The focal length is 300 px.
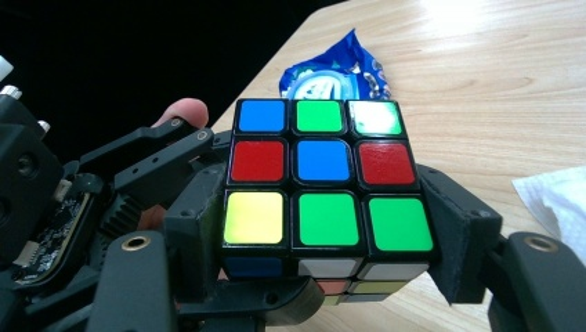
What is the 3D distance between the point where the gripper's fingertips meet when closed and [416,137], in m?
0.185

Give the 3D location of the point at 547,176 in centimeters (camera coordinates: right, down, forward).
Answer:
(16.2, 0.7, 18.8)

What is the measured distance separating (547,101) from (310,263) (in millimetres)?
247

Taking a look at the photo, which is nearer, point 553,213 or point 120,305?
point 120,305

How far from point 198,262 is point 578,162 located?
0.232 m

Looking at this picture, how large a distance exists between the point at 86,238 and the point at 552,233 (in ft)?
0.768

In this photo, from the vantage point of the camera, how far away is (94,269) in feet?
0.369

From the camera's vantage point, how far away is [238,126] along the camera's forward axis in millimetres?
95

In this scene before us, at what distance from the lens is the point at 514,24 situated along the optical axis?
0.290 m

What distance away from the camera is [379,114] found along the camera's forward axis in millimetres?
99

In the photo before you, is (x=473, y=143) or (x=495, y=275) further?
(x=473, y=143)

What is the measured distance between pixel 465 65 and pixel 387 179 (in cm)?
26.8

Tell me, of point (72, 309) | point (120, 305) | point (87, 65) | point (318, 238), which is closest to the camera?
point (120, 305)

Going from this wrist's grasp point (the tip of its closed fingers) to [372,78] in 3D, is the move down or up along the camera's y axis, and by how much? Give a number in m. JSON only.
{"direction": "up", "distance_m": 0.100}

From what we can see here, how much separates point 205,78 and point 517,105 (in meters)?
0.924

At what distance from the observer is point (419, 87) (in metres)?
0.304

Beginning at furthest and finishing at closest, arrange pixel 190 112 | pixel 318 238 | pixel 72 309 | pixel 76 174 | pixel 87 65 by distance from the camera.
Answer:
pixel 87 65, pixel 190 112, pixel 76 174, pixel 72 309, pixel 318 238

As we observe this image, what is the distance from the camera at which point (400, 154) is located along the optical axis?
90 millimetres

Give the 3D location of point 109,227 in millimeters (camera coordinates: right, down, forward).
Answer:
(-77, 26, 126)

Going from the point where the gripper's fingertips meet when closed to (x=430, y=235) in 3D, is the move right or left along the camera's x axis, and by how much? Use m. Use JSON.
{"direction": "right", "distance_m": 0.027}

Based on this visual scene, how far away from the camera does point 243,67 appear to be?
1102 millimetres

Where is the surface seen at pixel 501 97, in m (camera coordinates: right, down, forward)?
(0.171, -0.056, 0.245)

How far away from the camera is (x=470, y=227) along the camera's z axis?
0.066 m

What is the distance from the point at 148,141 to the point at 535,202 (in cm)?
22.3

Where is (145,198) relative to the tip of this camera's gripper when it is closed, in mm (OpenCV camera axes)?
(-75, 8, 24)

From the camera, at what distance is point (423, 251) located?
0.074 metres

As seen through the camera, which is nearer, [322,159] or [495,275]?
[495,275]
